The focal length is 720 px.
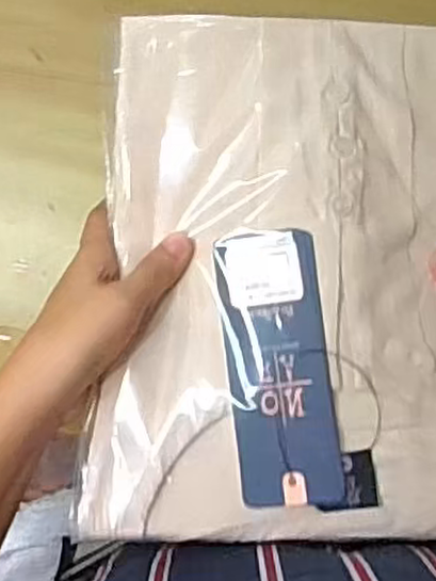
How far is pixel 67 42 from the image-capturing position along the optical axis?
1.452 feet

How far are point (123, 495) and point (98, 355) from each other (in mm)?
61

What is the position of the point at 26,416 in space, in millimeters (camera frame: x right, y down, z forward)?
(-82, 51, 326)

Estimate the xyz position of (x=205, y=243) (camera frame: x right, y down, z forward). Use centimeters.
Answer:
(-0.7, -2.4, 36.0)

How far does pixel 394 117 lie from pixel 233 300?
0.422 ft

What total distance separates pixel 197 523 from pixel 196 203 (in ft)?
0.471

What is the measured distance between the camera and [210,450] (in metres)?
0.346

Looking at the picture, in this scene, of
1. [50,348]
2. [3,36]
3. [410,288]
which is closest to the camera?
[50,348]

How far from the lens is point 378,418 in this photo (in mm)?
349

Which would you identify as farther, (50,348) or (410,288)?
(410,288)

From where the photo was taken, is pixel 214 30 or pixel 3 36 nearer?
pixel 214 30

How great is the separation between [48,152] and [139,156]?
100 millimetres

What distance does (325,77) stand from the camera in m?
0.364

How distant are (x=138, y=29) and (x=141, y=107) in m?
0.046

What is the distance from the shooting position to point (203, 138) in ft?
1.185

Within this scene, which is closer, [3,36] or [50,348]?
[50,348]

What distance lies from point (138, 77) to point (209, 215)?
8.3 centimetres

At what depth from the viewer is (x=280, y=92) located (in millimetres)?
362

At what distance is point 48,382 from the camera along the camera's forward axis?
0.327 meters

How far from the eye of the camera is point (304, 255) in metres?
0.352

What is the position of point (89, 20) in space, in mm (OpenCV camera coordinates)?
(-85, -175, 443)

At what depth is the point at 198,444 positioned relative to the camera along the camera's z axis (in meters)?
0.347

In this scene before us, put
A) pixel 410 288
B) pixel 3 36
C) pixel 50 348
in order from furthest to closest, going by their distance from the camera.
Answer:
pixel 3 36 > pixel 410 288 > pixel 50 348
